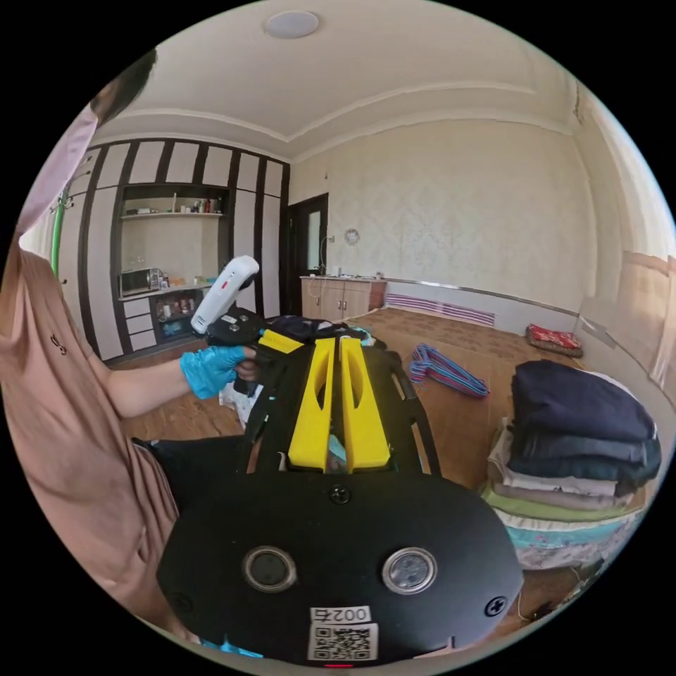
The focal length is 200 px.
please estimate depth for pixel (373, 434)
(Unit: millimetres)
I'd estimate 66 mm.
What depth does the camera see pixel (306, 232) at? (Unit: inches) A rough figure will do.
It's roughly 139 in from the lens.
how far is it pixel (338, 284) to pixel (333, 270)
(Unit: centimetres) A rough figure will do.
69 cm
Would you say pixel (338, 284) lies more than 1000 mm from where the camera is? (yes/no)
yes
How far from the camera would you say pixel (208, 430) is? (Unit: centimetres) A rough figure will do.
I'd say 125 cm.
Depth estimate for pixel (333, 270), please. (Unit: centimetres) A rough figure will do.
Depth: 329 cm.
